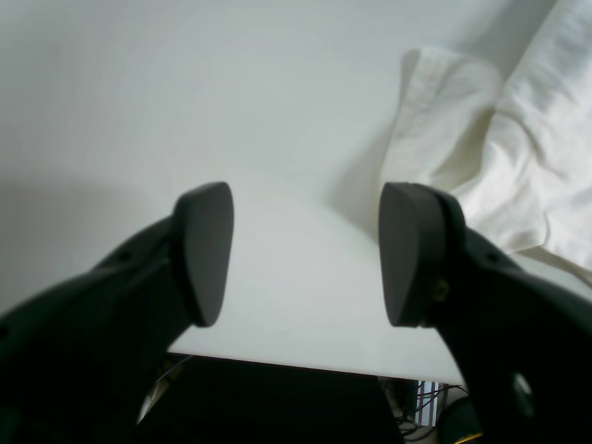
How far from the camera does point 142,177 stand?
0.232m

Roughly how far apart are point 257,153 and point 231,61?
0.064 metres

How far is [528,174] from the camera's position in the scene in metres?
0.173

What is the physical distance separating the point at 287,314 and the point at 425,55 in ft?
0.630

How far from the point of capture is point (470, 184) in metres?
0.171

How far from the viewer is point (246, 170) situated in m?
0.226

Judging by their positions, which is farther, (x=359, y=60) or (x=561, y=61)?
(x=359, y=60)

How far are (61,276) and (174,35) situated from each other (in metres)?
0.181

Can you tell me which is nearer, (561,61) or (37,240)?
(561,61)

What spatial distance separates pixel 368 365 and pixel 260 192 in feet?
0.445

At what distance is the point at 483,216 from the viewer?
182 mm

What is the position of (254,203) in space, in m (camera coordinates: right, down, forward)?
(-0.027, -0.012, 0.226)

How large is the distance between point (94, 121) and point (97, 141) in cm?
1.4

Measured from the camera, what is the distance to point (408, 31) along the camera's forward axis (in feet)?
0.711

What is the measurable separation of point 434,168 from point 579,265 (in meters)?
0.123

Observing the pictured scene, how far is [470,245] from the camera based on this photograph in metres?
0.079

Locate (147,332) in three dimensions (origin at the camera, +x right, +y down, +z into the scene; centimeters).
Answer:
(-3.4, 2.5, 7.7)

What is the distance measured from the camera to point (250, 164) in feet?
0.741

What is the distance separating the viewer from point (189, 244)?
0.282 feet

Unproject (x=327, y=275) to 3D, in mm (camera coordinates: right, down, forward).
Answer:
(21, 35, 222)
